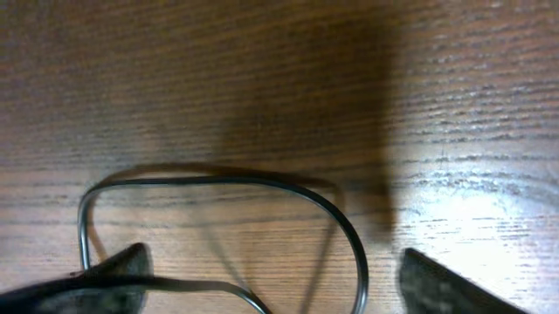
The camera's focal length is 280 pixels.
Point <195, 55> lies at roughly 3.6 in from the camera.
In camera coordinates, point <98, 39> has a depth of 3.7 in.
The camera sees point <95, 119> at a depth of 4.2 in.
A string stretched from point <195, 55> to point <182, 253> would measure 3.4 in.
